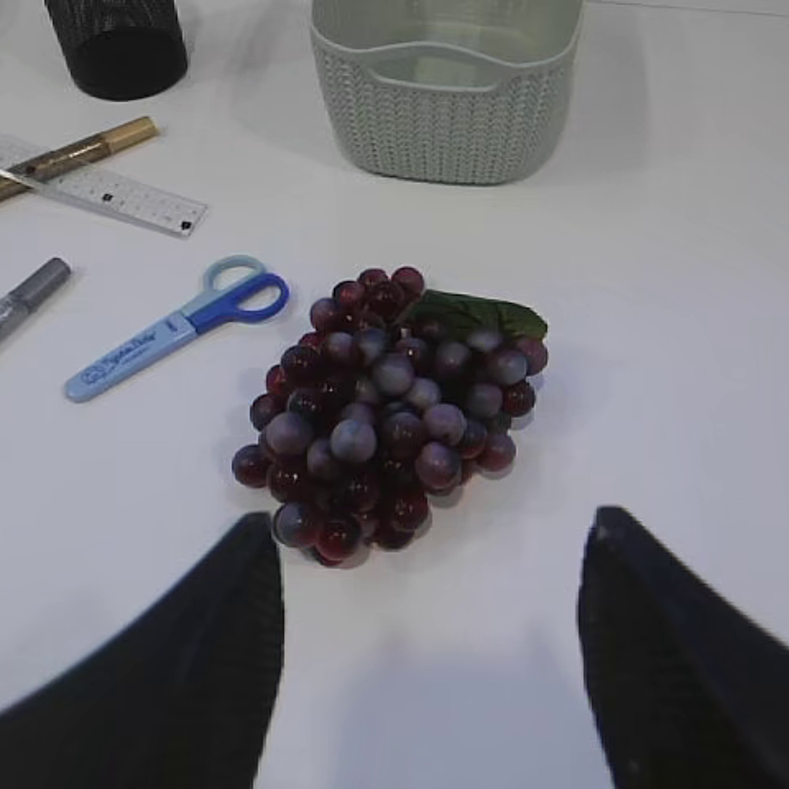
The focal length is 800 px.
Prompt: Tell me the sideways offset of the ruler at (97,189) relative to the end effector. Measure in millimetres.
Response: 192 millimetres left

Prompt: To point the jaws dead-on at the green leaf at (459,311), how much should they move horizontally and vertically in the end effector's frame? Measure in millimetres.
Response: 19 millimetres right, 58 millimetres down

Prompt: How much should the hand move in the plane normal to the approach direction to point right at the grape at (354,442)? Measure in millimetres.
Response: 26 millimetres left, 86 millimetres down

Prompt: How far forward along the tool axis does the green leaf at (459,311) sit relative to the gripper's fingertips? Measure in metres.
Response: 0.246 metres

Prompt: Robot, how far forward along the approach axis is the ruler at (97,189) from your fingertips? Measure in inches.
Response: 15.6 inches

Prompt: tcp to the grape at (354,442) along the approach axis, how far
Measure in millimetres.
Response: 175 millimetres

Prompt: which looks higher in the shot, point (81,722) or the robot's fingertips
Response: the robot's fingertips

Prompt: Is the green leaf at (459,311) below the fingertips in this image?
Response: no

